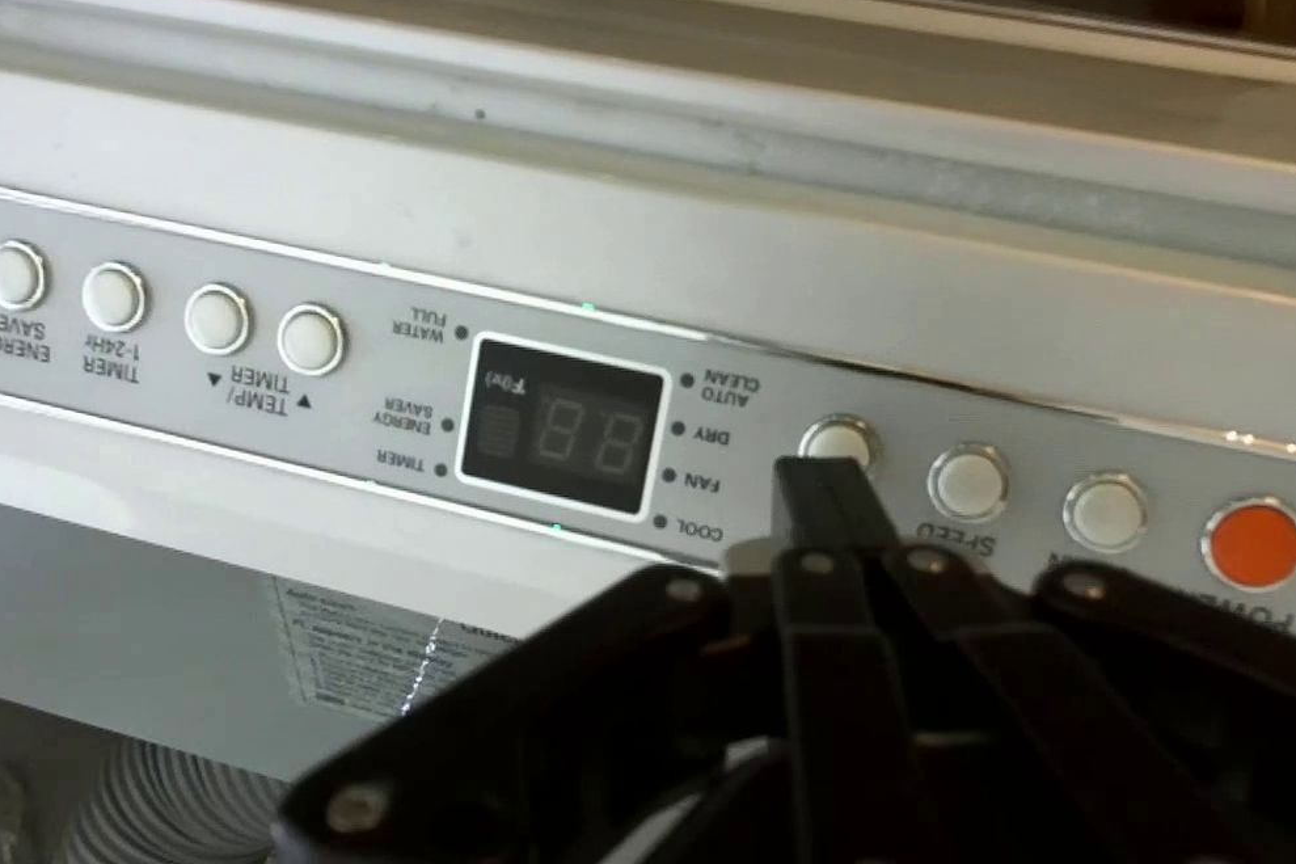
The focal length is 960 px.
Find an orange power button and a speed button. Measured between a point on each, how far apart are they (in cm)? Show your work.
Orange power button: pixel (1254, 546), depth ≈ 18.1 cm
Speed button: pixel (967, 483), depth ≈ 18.8 cm
Gap across the image ≈ 5.3 cm
Depth gap = 18.8 - 18.1 = 0.7 cm
Straight-line distance = √(gap across the image² + depth gap²) = √(5.3² + 0.7²) = 5.3 cm
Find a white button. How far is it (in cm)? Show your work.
Position in the image: (1107, 511)
Opposite edges: (1063, 512), (1147, 512)
Span in the image = 1147 - 1063 = 84 px
Real span ≈ 1.5 cm
Distance = focal length × real span / span in the image = 960 × 1.5 / 84 = 17.1 cm
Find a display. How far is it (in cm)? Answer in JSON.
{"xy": [564, 426], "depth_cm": 20.2}
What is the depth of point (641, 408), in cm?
19.8
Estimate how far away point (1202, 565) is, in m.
0.183
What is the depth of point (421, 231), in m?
0.202
